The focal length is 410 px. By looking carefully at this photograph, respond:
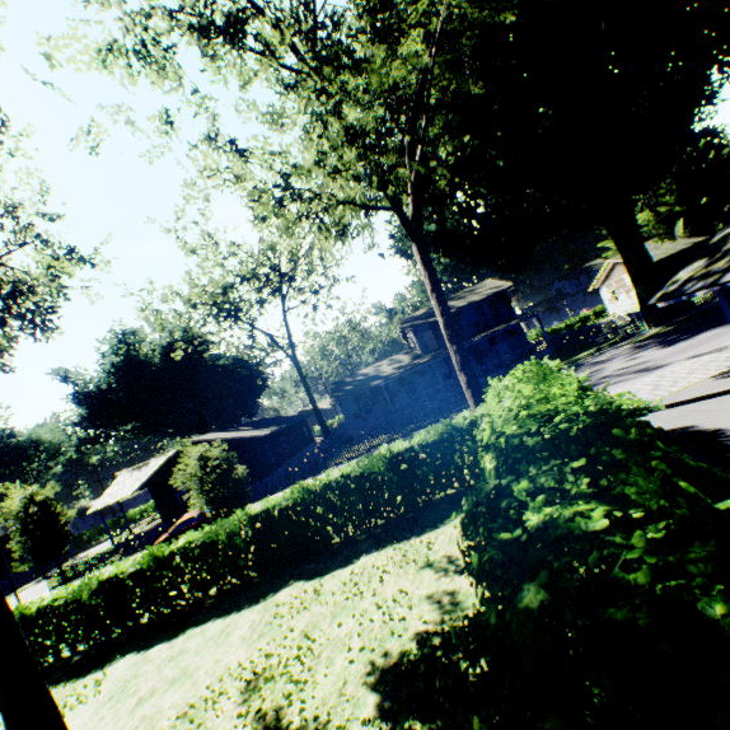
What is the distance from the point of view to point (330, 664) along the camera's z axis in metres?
7.11

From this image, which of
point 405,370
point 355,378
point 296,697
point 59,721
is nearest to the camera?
point 296,697

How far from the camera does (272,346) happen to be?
166 ft

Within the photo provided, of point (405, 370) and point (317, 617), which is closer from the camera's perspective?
point (317, 617)

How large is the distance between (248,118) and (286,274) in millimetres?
28504

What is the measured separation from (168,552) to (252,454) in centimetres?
2169

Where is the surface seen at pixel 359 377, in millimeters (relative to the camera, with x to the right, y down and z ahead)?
(-628, 1407, 45115)

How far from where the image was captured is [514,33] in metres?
24.2

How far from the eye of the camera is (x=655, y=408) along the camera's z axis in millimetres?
3574

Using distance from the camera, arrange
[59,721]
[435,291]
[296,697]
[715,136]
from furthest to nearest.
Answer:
[715,136]
[435,291]
[59,721]
[296,697]

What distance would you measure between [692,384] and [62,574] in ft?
127

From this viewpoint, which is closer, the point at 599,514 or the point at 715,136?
the point at 599,514

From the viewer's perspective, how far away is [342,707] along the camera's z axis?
5.86m

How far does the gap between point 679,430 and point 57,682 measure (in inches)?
752

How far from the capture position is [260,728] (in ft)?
20.6

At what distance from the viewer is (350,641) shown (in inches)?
296

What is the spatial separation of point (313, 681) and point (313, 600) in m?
3.17

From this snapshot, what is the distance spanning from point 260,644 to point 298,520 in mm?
4098

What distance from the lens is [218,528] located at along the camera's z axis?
1309 centimetres

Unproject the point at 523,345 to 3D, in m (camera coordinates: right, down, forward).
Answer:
(15.93, -1.92, 40.82)

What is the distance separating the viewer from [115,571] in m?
13.1

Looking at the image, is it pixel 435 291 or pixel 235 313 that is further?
pixel 235 313

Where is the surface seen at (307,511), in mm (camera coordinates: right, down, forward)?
(-1839, 4690, 12823)
